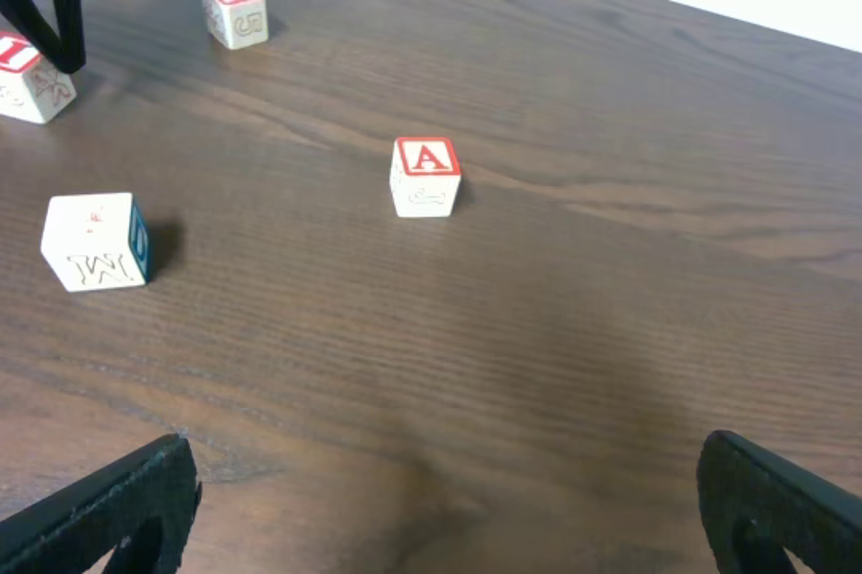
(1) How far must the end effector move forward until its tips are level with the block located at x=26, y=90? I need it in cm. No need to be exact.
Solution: 20 cm.
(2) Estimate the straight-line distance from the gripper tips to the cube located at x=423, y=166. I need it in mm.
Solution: 188 mm.
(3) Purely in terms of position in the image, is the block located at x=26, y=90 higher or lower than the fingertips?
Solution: Higher.
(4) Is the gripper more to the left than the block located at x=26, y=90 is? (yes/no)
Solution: No.
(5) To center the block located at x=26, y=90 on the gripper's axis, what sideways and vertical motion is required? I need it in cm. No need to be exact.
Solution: 21 cm to the left and 5 cm up.
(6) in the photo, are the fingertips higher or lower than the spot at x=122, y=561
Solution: Higher.
